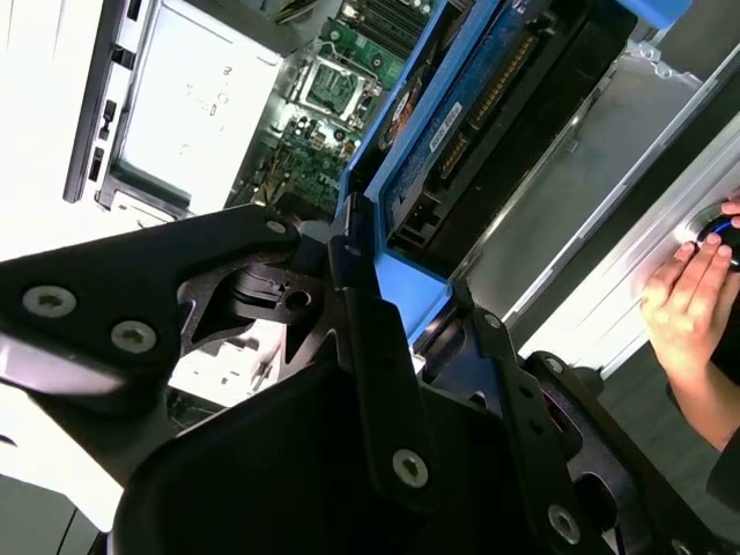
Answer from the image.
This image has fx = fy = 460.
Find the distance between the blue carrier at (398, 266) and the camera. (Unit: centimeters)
That's 13.3 cm.
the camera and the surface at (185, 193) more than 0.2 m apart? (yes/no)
yes
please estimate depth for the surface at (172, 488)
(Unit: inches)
It's about 2.2 in away.
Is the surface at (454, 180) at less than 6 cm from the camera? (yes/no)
no
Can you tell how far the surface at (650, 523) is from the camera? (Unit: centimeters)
The surface at (650, 523) sits about 8.5 cm away.
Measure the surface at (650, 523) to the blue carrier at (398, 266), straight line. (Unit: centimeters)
roughly 8.2 cm
